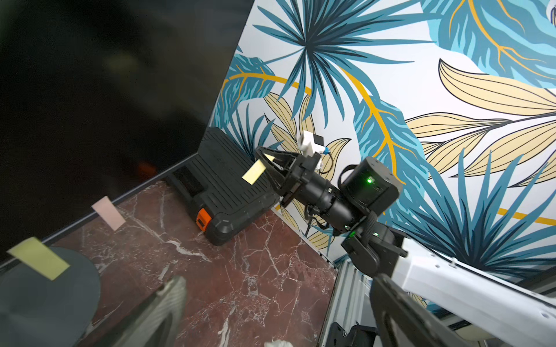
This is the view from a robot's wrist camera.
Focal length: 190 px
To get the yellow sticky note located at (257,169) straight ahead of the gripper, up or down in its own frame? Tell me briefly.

It's down in the gripper's frame.

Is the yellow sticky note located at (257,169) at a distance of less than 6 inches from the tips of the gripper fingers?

no

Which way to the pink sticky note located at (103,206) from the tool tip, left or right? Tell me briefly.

The answer is left.

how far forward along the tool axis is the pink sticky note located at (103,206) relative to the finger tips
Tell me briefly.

About 6.5 inches.

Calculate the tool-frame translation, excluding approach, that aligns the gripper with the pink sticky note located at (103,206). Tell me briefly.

Shift 9.8 inches left and 3.0 inches down.

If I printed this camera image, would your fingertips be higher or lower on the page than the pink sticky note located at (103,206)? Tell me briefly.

The fingertips are lower in the camera image.

